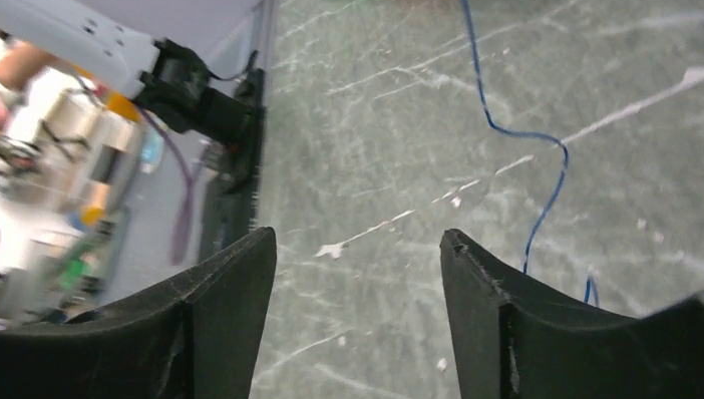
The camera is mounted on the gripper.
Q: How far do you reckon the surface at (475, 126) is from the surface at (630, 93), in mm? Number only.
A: 107
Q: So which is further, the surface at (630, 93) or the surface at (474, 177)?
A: surface at (474, 177)
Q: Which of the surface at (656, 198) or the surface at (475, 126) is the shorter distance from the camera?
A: surface at (656, 198)
